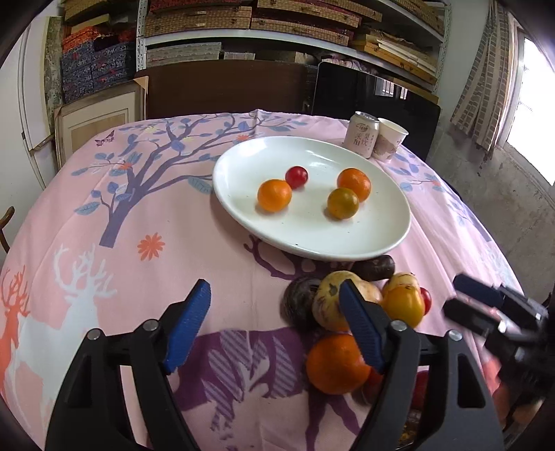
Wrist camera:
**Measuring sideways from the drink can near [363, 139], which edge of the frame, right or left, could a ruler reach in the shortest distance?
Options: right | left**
right

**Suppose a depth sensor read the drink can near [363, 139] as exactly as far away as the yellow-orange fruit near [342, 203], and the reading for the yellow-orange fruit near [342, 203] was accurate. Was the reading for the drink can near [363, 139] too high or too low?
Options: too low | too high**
too low

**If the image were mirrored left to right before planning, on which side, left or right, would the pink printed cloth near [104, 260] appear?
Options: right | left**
right

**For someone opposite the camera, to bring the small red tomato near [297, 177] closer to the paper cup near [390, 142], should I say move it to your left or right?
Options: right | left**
left

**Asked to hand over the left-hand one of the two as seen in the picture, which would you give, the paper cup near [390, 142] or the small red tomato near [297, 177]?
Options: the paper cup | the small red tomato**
the small red tomato

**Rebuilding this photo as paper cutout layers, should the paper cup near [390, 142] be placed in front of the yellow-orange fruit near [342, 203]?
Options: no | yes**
no

